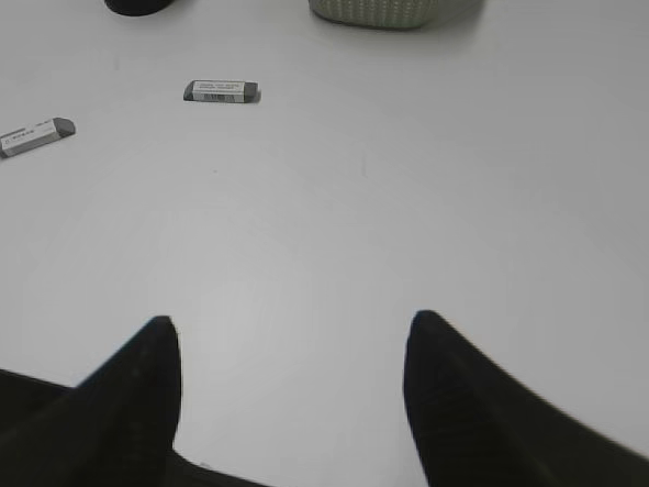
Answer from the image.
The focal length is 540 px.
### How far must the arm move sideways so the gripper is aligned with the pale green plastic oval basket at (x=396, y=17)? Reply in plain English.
Relative to the jaws, the side-to-side position of the pale green plastic oval basket at (x=396, y=17) is 9.7 centimetres right.

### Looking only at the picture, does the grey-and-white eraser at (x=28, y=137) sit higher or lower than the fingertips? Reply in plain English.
The grey-and-white eraser at (x=28, y=137) is higher in the picture.

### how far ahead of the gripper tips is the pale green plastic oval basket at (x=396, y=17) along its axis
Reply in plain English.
To be level with the pale green plastic oval basket at (x=396, y=17), the gripper must still advance 41.0 centimetres.

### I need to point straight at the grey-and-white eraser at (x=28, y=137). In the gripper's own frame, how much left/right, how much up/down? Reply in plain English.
The alignment correction needed for the grey-and-white eraser at (x=28, y=137) in the tool frame is 20.9 centimetres left and 3.1 centimetres down.

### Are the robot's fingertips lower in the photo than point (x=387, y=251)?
Yes.

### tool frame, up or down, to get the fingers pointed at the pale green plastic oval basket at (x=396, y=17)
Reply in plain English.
To aim directly at the pale green plastic oval basket at (x=396, y=17), the end effector must shift, in its own frame, up.

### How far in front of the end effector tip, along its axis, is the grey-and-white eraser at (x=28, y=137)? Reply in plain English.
In the gripper's forward direction, the gap from the tips to the grey-and-white eraser at (x=28, y=137) measures 34.1 centimetres.

